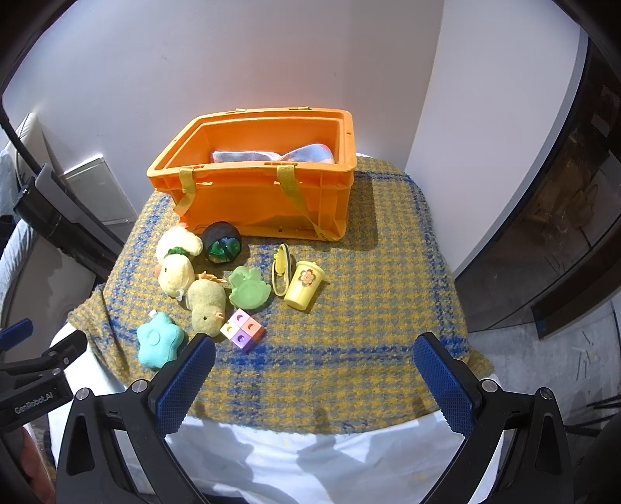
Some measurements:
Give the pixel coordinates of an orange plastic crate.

<268, 194>

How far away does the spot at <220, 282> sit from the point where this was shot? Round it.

Approx. 29 cm.

